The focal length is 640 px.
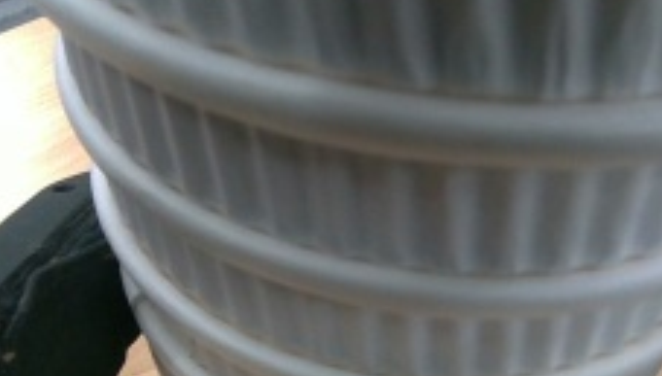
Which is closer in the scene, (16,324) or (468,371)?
(468,371)

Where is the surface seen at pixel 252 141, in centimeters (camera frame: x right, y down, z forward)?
(-0.5, -0.3, 3.7)

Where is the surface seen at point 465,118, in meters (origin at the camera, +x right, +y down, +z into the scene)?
(0.007, -0.004, 0.033)

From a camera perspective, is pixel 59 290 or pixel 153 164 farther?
pixel 59 290

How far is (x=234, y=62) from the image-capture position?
0.114ft

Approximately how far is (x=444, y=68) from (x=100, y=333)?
67 mm

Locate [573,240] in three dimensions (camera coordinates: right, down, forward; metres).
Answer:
(0.015, 0.003, 0.038)

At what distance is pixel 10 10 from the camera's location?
5.324 feet

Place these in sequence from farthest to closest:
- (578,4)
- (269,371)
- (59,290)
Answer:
1. (59,290)
2. (269,371)
3. (578,4)

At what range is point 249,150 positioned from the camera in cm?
3.8

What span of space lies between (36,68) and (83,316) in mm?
359

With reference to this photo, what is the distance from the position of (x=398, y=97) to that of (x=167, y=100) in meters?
0.014

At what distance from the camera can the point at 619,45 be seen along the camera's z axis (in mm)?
31

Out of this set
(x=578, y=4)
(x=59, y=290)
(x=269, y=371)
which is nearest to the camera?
(x=578, y=4)

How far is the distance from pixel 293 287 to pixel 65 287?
43mm

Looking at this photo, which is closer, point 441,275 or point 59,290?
point 441,275

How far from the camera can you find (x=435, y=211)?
3.7cm

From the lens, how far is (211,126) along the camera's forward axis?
0.038 meters

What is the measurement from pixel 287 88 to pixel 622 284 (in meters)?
0.025

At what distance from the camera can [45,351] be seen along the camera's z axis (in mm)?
73

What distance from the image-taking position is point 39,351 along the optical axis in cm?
7.2

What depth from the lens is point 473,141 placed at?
3.3 centimetres
